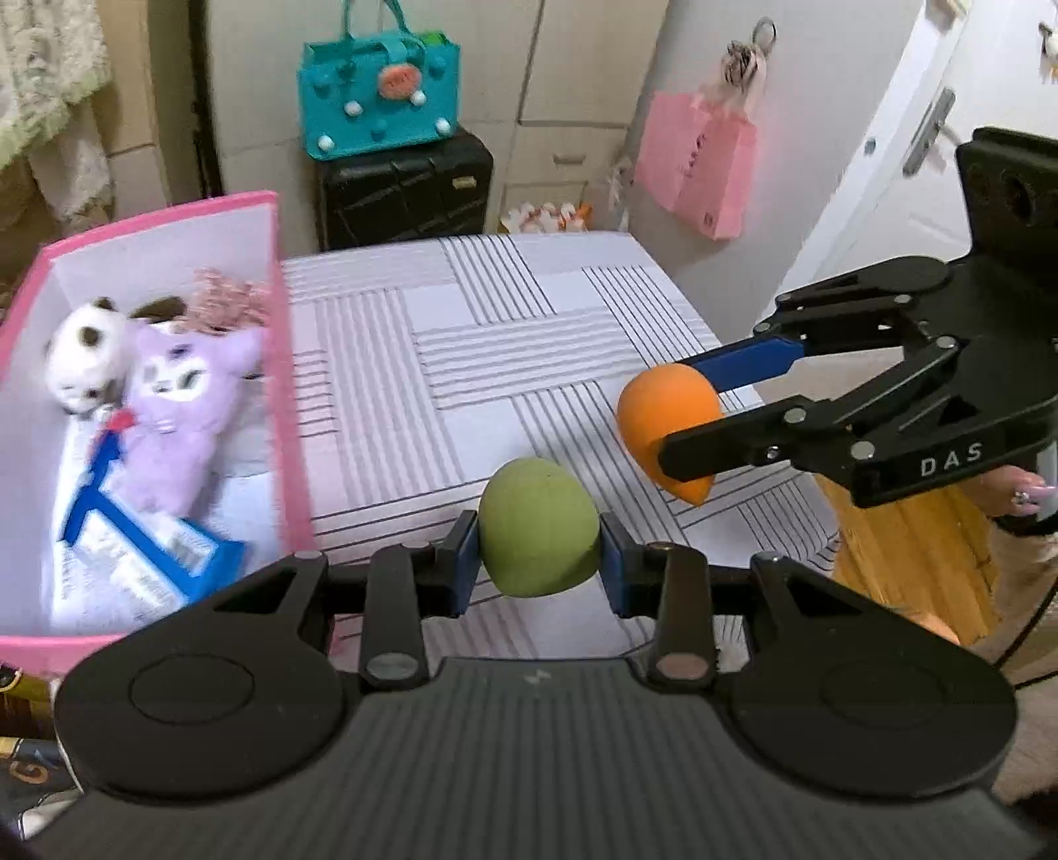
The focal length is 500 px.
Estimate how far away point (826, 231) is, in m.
0.761
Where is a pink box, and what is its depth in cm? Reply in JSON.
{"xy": [145, 258], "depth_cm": 26.1}
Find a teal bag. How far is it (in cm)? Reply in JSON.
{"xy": [383, 90], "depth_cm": 67.0}
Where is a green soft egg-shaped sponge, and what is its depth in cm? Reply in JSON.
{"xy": [537, 520], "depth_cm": 13.4}
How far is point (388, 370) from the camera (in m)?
0.342
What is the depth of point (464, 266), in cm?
42.9
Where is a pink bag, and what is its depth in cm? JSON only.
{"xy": [699, 144], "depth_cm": 88.2}
